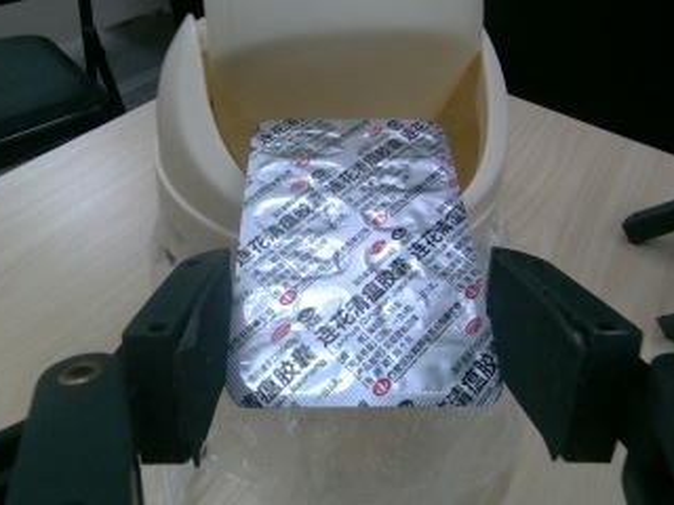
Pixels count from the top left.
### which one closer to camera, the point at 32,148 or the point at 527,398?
the point at 527,398

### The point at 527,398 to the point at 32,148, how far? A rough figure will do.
~0.98 metres

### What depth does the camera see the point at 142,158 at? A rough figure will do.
~0.37 metres

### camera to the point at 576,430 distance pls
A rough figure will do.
~0.07 metres

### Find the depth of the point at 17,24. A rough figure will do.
~1.29 metres

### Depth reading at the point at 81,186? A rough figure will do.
~0.35 metres

